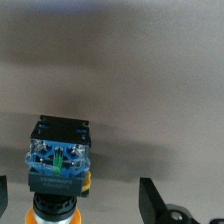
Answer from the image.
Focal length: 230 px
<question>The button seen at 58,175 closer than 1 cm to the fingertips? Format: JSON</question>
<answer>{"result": false}</answer>
